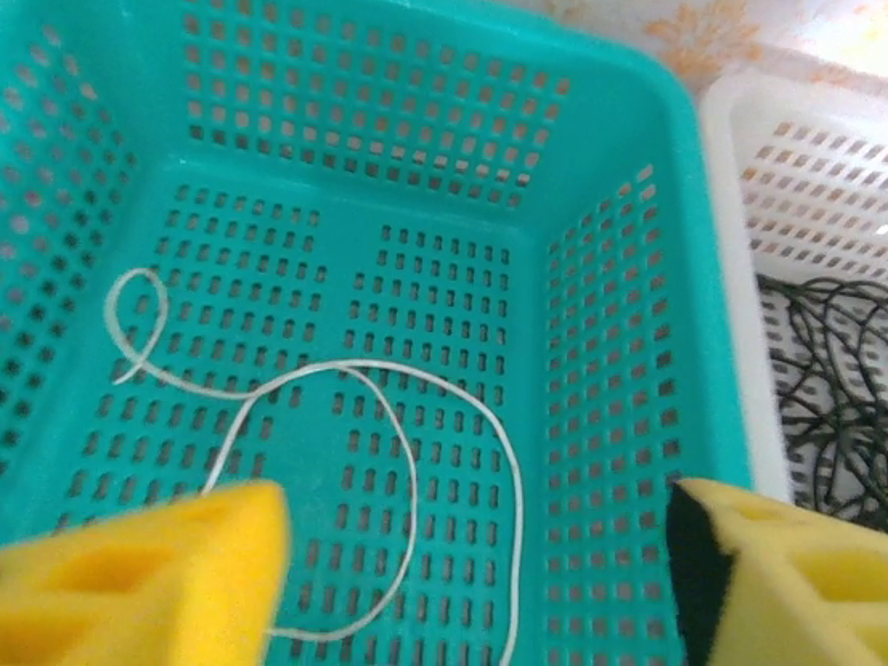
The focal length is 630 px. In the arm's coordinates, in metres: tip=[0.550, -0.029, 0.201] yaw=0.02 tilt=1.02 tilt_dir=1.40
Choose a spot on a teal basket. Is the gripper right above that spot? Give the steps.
Teal basket: pixel (628, 267)
Going straight down, the gripper lands at: (338, 601)
Offset right in the image ≈ 0.097 m
Offset up in the image ≈ 0.120 m
Image right, in the arm's axes = (cos(yaw), sin(yaw)) = (cos(0.02), sin(0.02)) = (1.000, 0.020)
Image up, in the arm's axes = (-sin(yaw), cos(yaw)) = (-0.020, 1.000)
Move = offset right · image right + offset up · image up = 0.097 · (1.000, 0.020) + 0.120 · (-0.020, 1.000) = (0.095, 0.122) m
Goal = tip + move = (0.550, -0.029) + (0.095, 0.122) = (0.645, 0.093) m
Distance to move = √(0.095² + 0.122²) = 0.155 m
Lined up (within 0.02 m)? 0.155 ≥ 0.02, so no
